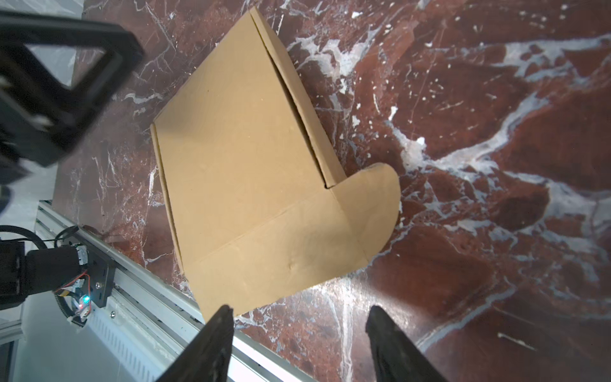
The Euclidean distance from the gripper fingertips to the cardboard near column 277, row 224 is 6 centimeters.
